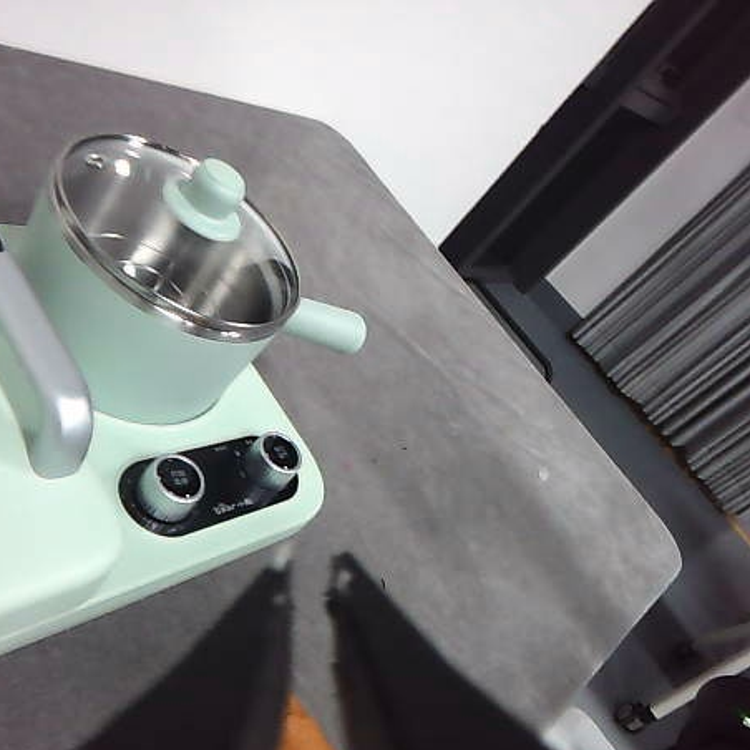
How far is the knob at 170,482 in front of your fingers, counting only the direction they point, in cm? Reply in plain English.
The fingertips would come level with the knob at 170,482 after a forward move of 25.9 centimeters.
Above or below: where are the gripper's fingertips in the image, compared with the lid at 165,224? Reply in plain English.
The gripper's fingertips appear below the lid at 165,224 in the image.
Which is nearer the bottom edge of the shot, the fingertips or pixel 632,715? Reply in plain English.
Pixel 632,715 is nearer the bottom of the shot than the fingertips.
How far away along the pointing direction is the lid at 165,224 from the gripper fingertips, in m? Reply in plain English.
Moving straight along its axis, the tool tip reaches the level of the lid at 165,224 after 0.322 meters.
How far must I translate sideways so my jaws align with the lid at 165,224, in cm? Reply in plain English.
I need to move sideways to line up with the lid at 165,224, and the move is 8.3 centimeters left.
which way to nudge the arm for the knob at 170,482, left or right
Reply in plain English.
Relative to my fingers, the knob at 170,482 is on my left.
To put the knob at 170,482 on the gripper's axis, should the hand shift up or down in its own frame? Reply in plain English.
For pointing at the knob at 170,482, the required vertical shift in the gripper frame is down.
